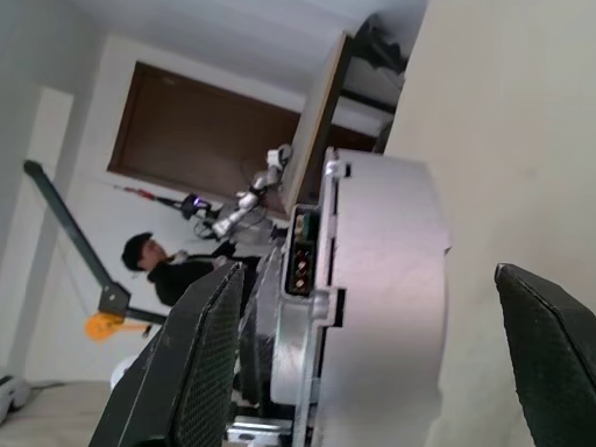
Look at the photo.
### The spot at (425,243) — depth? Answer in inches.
about 4.0 in

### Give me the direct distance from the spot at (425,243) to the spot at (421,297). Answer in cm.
about 1.3 cm

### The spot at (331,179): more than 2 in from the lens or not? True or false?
true

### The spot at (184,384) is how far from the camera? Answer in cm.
about 7.0 cm

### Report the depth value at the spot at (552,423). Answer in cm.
about 8.0 cm

